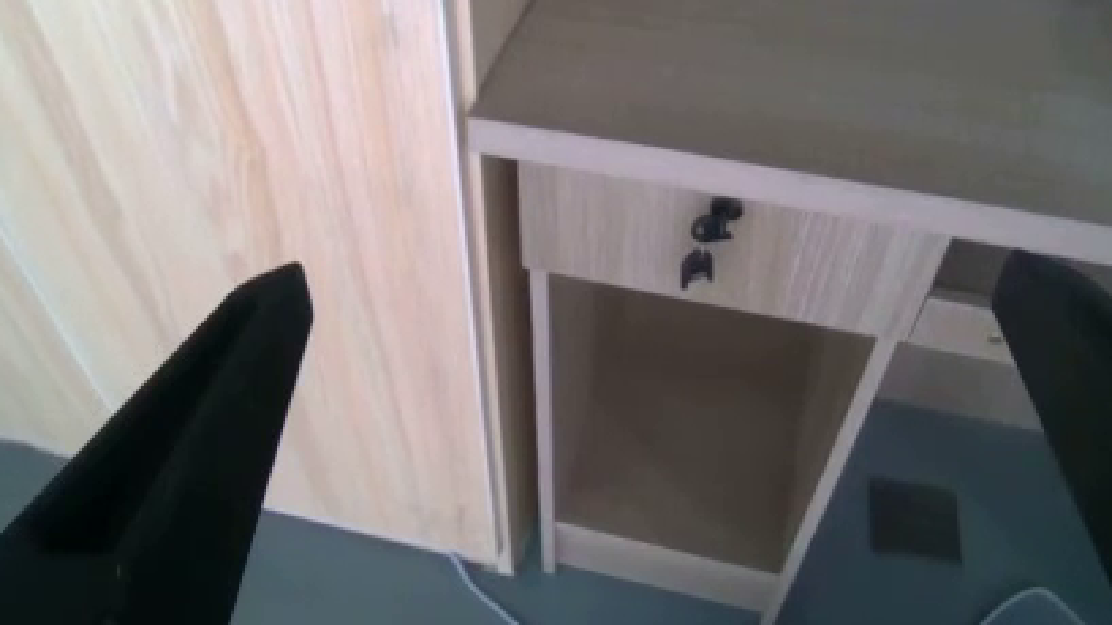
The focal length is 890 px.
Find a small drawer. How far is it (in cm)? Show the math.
Location: (827, 270)
Edge pixels: (523, 213), (924, 289)
Apparent size = √((924 - 523)² + (289 - 213)²) = 408 px
True size ≈ 28.5 cm
Distance from the camera = focal length × true size / apparent size = 890 × 28.5 / 408 = 62.2 cm
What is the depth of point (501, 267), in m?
0.717
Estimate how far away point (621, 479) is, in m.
1.079
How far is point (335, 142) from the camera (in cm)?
62.0
